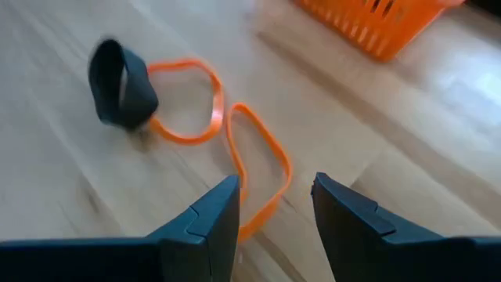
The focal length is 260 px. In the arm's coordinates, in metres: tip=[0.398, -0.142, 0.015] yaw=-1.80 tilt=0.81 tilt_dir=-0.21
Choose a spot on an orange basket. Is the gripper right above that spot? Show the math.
Orange basket: pixel (380, 23)
Where the gripper would land: (277, 196)
Error right in the image ≈ 0.059 m
Error up in the image ≈ 0.093 m
Image right, in the arm's axes = (cos(yaw), sin(yaw)) = (cos(-1.80), sin(-1.80)) = (-0.227, -0.974)
Image up, in the arm's axes = (-sin(yaw), cos(yaw)) = (0.974, -0.227)
Move = error right × image right + error up × image up = 0.059 × (-0.227, -0.974) + 0.093 × (0.974, -0.227) = (0.077, -0.079) m
Target = tip + move = (0.398, -0.142) + (0.077, -0.079) = (0.475, -0.221) m
Distance to move = √(0.077² + (-0.079)²) = 0.110 m
Lined up (within 0.02 m)? 0.110 ≥ 0.02, so no
